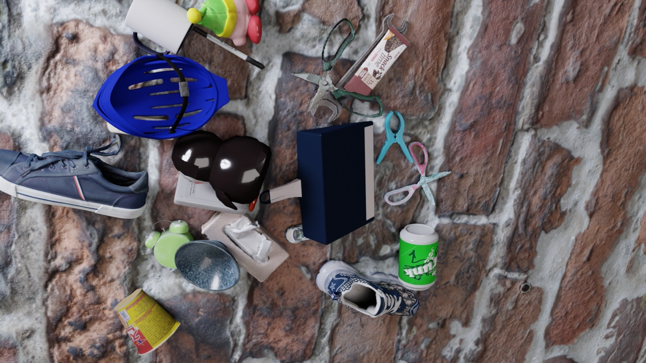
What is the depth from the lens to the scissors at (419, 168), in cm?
106.8
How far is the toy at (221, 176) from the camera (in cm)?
89.5
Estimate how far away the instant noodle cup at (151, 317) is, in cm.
98.4
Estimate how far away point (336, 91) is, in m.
0.93
